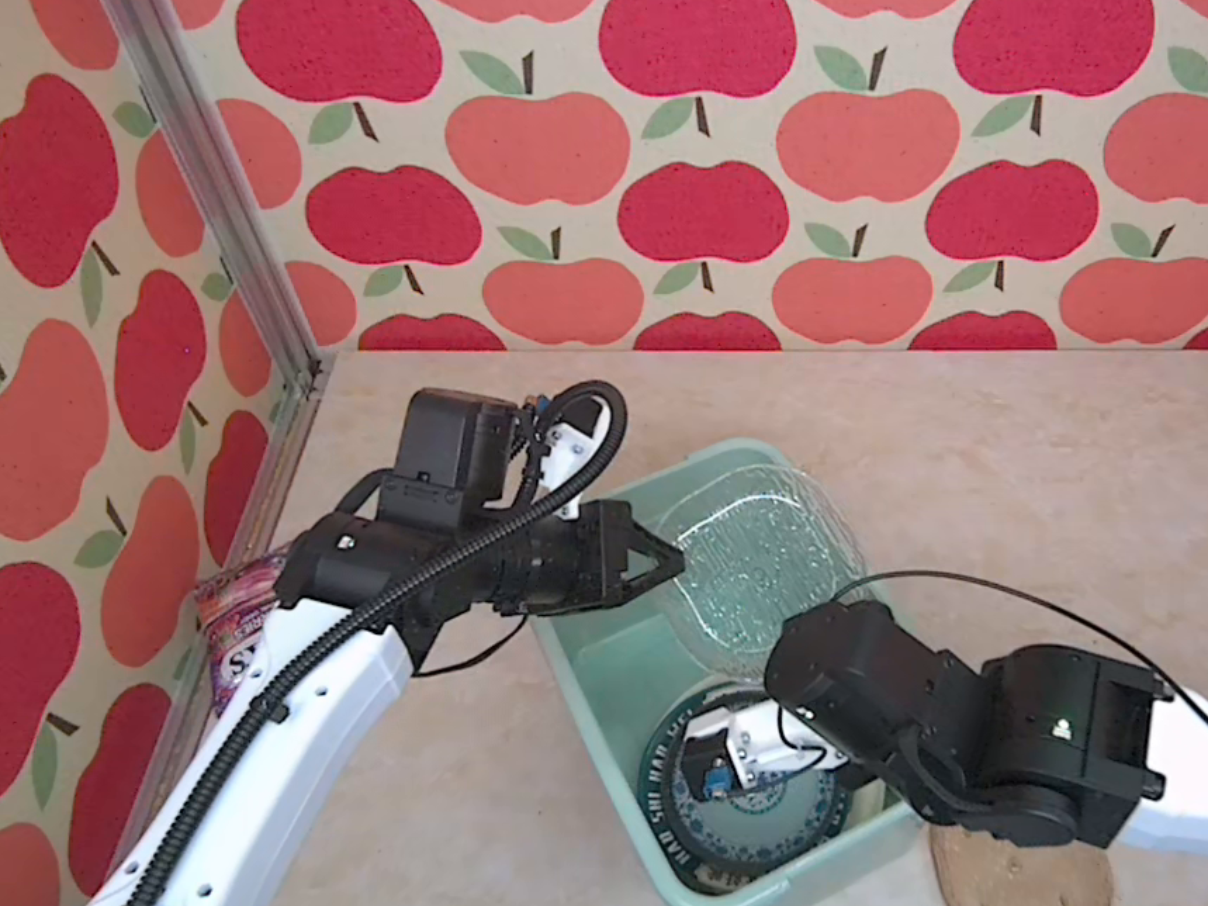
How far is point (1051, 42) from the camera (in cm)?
98.4
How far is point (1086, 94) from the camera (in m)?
1.020
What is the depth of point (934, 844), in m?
0.869
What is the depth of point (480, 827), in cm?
88.5
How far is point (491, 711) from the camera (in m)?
0.949
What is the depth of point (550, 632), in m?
0.783
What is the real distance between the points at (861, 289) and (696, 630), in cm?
60.1
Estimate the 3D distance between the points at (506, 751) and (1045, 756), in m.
0.605
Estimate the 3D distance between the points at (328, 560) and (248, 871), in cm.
15.1
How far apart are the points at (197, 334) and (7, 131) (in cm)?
31.6
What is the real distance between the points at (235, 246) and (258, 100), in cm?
17.2
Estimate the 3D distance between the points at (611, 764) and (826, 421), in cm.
57.1
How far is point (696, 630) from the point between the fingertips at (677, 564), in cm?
5.2
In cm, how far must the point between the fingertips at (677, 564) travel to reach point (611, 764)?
14.6
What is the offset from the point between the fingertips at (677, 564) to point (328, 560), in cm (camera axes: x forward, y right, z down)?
-21.8, -16.4, -2.4
